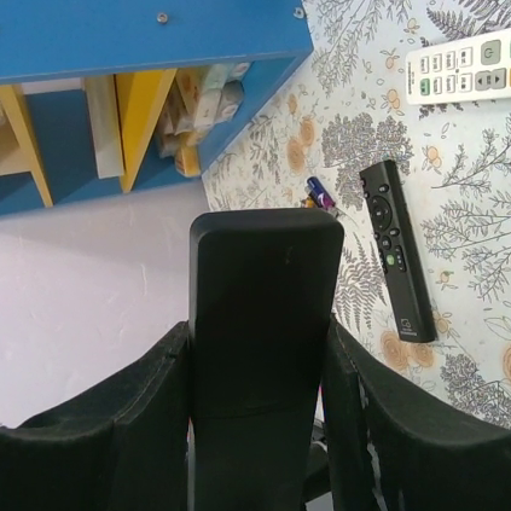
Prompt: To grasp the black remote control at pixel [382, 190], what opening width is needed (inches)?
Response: 1.2 in.

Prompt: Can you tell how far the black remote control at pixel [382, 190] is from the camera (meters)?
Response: 0.383 m.

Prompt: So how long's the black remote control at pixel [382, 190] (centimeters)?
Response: 14.9 cm.

